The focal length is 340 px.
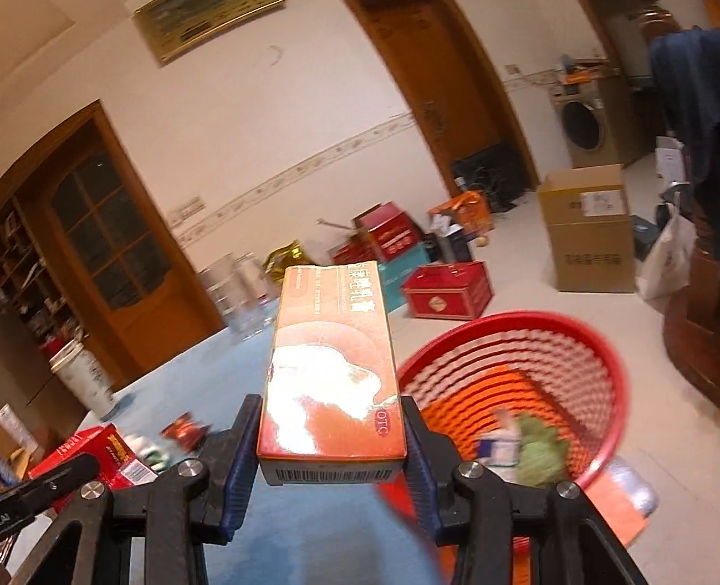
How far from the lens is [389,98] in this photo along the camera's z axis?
215.9 centimetres

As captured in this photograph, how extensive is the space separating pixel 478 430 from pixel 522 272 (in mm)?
1628

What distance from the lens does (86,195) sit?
1.93m

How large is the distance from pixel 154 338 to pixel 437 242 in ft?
7.42

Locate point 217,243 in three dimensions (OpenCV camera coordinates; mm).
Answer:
(-931, -335, 2093)

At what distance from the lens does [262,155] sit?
2.03 meters

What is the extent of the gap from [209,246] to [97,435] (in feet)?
6.98

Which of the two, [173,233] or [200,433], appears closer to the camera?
[200,433]

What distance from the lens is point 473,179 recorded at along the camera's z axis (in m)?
2.52

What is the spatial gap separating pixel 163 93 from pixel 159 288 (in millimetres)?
1470

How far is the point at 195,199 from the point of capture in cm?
197.3

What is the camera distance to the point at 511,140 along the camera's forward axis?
2.60 metres

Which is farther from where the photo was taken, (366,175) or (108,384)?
(366,175)

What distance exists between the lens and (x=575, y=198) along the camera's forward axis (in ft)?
3.71

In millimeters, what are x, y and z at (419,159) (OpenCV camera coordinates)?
(448, -978, 2346)

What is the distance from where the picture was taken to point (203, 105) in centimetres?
181.4

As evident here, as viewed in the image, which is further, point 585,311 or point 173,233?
point 173,233

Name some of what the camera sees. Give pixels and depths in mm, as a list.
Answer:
- orange box (332, 369): 116 mm
- red basket (581, 342): 240 mm
